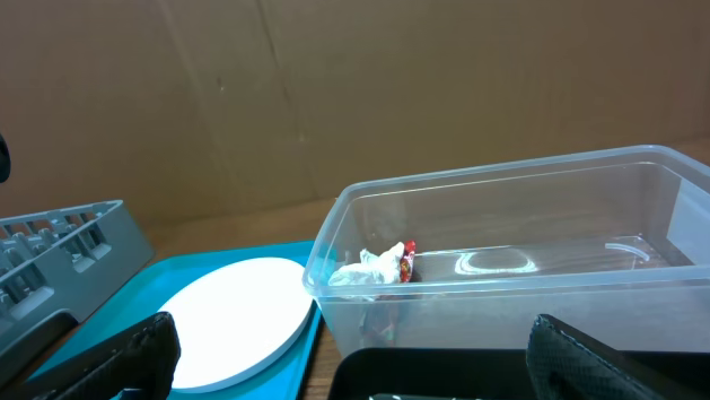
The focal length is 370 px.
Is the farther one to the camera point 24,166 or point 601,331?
point 24,166

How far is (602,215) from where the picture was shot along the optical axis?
0.368 meters

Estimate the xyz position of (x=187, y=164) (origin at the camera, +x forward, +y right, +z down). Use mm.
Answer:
(643, -295, -63)

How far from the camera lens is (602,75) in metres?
0.507

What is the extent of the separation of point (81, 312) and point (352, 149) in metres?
0.436

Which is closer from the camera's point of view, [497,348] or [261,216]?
[497,348]

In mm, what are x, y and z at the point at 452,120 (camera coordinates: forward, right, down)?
(558, 148, -121)

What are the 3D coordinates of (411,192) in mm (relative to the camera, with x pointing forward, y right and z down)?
(402, 62, -8)

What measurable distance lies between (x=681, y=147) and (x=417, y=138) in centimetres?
37.3

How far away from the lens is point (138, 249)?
0.562 metres

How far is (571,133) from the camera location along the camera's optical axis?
0.547m

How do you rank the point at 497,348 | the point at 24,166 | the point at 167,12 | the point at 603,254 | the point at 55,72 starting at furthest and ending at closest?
the point at 24,166
the point at 55,72
the point at 167,12
the point at 603,254
the point at 497,348

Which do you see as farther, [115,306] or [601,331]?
[115,306]

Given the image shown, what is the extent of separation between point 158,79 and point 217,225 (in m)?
0.260

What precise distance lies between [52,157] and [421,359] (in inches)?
30.05

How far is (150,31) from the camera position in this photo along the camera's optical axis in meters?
0.548

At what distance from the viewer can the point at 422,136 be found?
57.4 centimetres

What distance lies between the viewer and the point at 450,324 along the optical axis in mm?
249

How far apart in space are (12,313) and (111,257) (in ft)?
0.413

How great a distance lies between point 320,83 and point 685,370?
502mm

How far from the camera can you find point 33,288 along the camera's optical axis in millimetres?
425

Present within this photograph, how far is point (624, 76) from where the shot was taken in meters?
0.504

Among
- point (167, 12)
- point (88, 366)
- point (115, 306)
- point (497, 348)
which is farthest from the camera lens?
point (167, 12)
